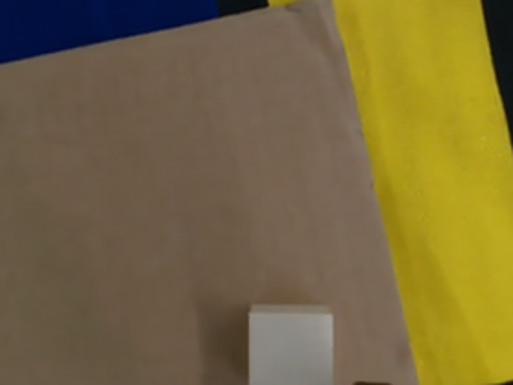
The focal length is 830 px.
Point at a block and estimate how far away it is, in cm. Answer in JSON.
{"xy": [292, 330], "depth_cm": 30.0}
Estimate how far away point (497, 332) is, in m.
0.328
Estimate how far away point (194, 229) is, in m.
0.327
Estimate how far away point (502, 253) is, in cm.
33.0
